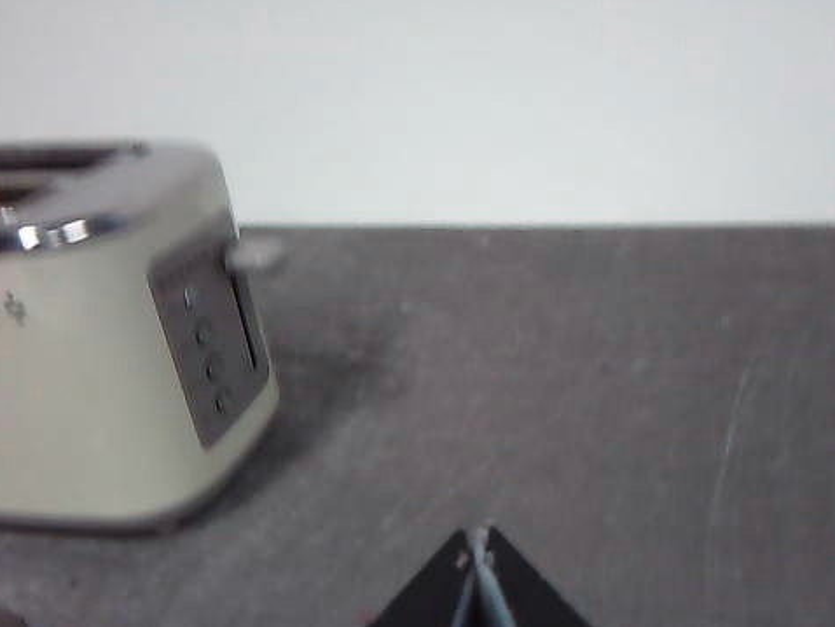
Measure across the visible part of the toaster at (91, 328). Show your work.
True span ≈ 20.7 cm
Endpoints: (91, 144), (91, 531)
Span in the image = 531 - 144 = 387 px
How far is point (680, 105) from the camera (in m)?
0.708
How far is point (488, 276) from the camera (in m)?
0.693
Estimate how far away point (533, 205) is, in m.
0.782
